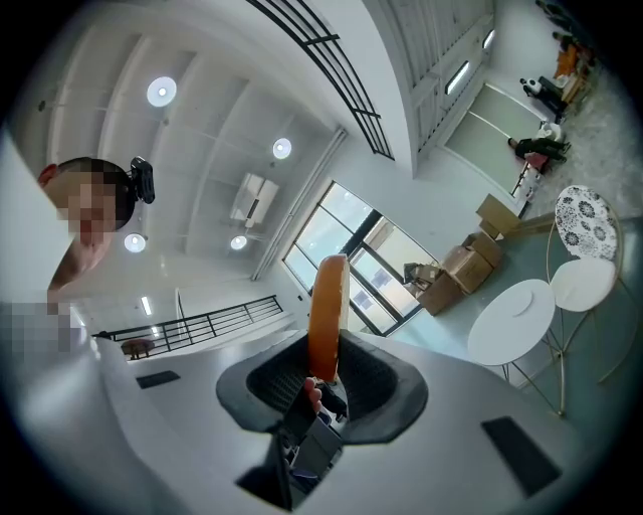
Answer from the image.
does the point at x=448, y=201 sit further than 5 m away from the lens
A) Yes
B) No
B
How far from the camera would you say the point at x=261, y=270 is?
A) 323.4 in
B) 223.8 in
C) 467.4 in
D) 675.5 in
B
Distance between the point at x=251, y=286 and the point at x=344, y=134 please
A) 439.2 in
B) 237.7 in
B
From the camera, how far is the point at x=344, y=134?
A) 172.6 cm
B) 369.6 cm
B
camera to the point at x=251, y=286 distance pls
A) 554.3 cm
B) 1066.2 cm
A
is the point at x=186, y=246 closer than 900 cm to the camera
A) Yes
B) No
A
